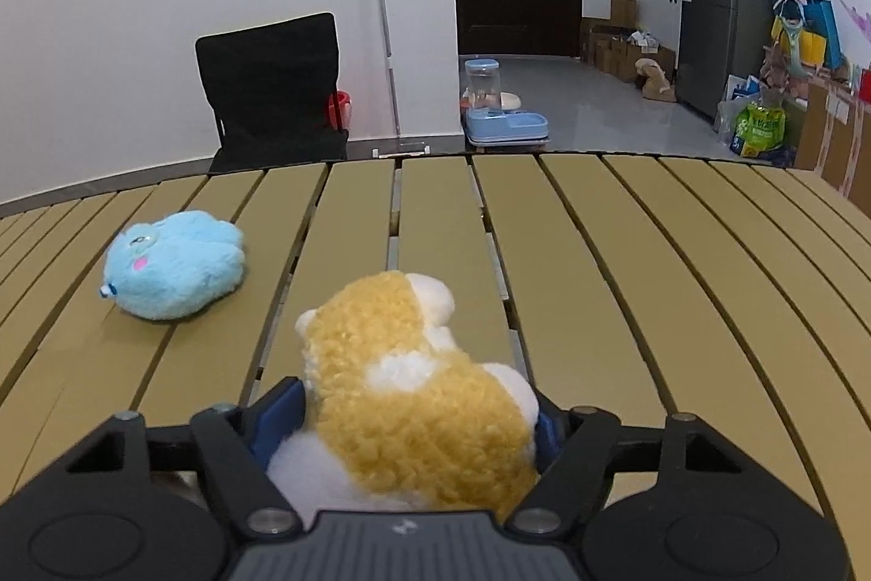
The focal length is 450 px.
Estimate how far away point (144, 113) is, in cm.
148.2
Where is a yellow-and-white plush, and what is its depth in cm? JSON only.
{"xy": [410, 425], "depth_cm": 9.9}
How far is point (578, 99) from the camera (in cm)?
232.5
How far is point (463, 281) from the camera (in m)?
0.24
